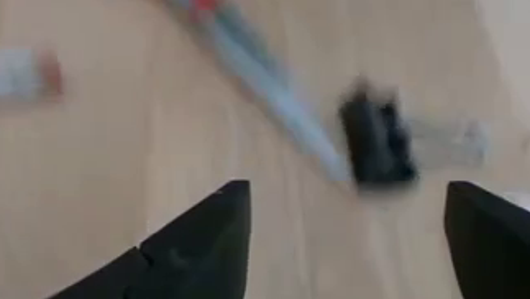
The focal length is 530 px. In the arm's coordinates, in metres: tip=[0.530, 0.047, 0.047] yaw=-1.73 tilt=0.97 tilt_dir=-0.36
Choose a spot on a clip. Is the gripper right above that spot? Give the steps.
Clip: pixel (379, 138)
Going straight down, the gripper lands at: (283, 271)
Offset right in the image ≈ 0.029 m
Offset up in the image ≈ 0.043 m
Image right, in the arm's axes = (cos(yaw), sin(yaw)) = (cos(-1.73), sin(-1.73)) = (-0.159, -0.987)
Image up, in the arm's axes = (-sin(yaw), cos(yaw)) = (0.987, -0.159)
Move = offset right × image right + offset up × image up = 0.029 × (-0.159, -0.987) + 0.043 × (0.987, -0.159) = (0.038, -0.035) m
New position = tip + move = (0.530, 0.047) + (0.038, -0.035) = (0.568, 0.012) m
Length of the move = √(0.038² + (-0.035)²) = 0.052 m
Lined up (within 0.02 m)? 0.052 ≥ 0.02, so no
